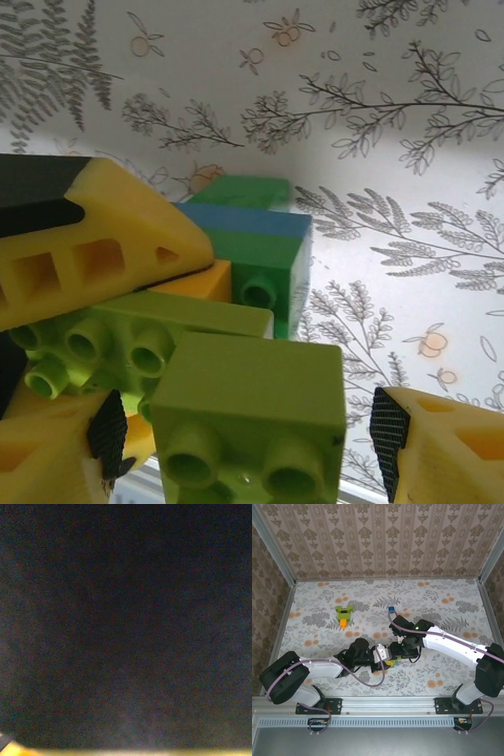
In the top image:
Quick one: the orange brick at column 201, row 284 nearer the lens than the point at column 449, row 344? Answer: yes
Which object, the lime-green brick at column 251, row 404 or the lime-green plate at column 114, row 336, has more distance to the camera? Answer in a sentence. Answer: Of the pair the lime-green brick at column 251, row 404 and the lime-green plate at column 114, row 336, the one farther out is the lime-green plate.
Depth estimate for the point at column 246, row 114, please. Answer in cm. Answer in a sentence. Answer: The distance from the camera to the point at column 246, row 114 is 17.3 cm.
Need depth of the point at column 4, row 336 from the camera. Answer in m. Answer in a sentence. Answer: From the lens, the point at column 4, row 336 is about 0.131 m away.
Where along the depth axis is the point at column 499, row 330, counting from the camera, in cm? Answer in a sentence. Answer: In this image, the depth of the point at column 499, row 330 is roughly 17.8 cm.
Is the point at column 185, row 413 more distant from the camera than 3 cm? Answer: yes
